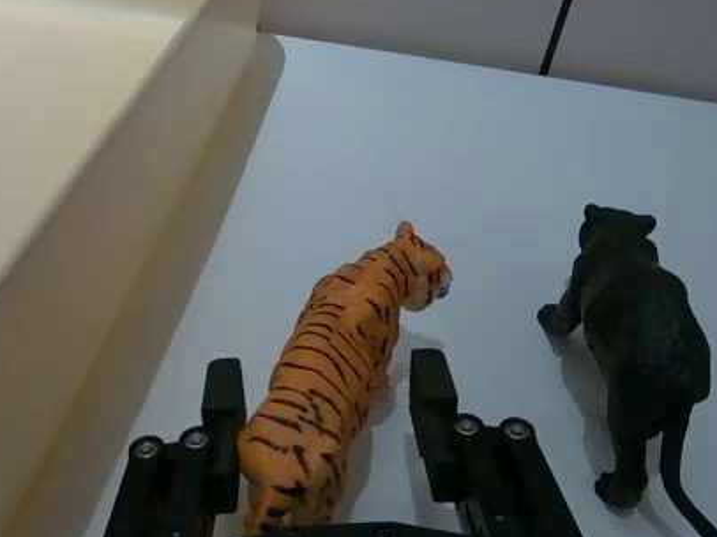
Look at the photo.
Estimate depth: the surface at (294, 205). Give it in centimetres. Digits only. 28.0
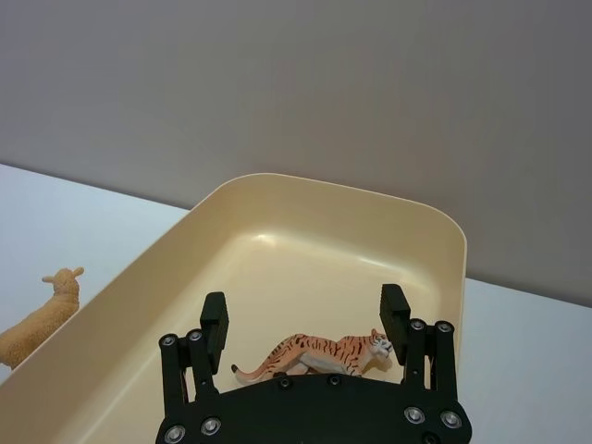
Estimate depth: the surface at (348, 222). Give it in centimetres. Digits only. 37.0
